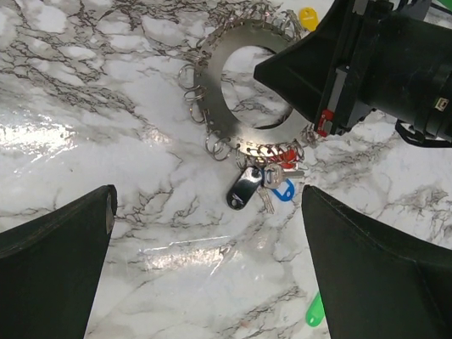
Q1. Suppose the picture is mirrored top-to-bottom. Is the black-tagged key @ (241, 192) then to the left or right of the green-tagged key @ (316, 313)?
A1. left

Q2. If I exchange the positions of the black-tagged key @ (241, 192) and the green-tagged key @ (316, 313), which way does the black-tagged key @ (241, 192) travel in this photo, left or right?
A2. right

